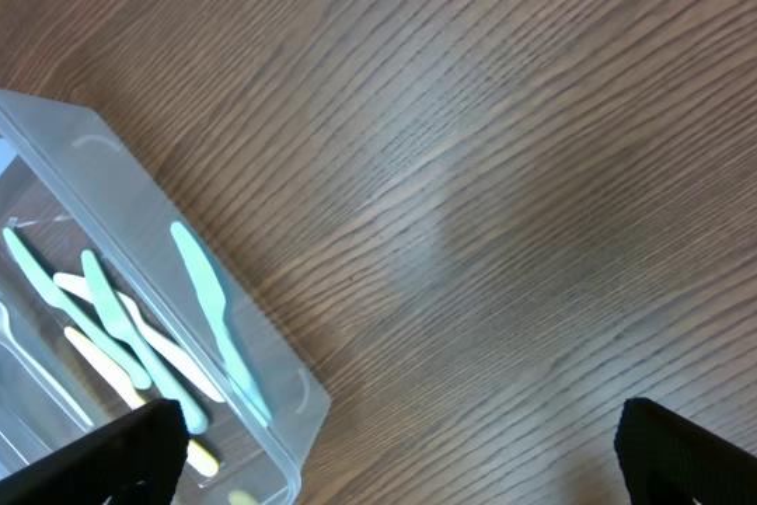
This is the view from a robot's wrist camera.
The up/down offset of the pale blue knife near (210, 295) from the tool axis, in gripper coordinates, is 101 mm down.
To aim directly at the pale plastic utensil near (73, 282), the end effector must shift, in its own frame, down.
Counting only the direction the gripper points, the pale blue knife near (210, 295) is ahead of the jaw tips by 225 mm.
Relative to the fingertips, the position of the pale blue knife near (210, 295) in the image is higher.
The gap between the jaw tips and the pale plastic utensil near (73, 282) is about 382 mm.
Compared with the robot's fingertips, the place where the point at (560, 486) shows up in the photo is lower.
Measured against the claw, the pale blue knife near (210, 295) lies left.
